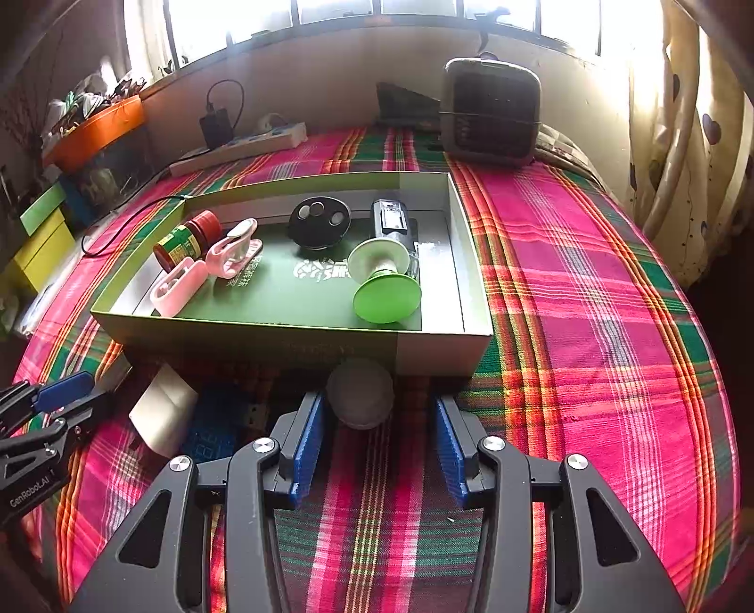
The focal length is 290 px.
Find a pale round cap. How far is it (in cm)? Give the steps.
Location: (361, 394)
Endpoints: (351, 428), (368, 358)
Size in the image = sqrt((368 - 351)**2 + (428 - 358)**2) = 72 px
True size ~ 3.0 cm
Depth = focal length * true size / size in the image = 290 * 3.0 / 72 = 12.1 cm
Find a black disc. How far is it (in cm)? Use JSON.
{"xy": [319, 222], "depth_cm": 19.1}
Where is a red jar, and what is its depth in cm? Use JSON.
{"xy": [189, 238], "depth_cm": 18.3}
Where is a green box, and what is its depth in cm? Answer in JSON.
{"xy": [292, 347], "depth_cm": 12.1}
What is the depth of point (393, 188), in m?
0.206
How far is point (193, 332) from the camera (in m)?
0.121
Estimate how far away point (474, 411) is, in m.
0.121
